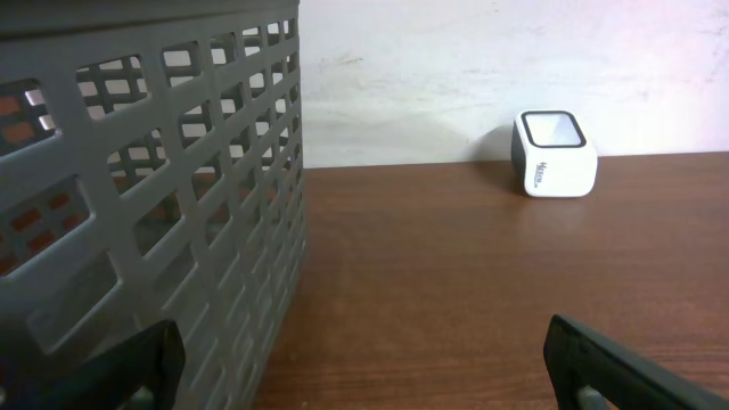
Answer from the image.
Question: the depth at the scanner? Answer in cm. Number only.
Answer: 47.6

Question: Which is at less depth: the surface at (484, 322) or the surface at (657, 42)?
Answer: surface at (484, 322)

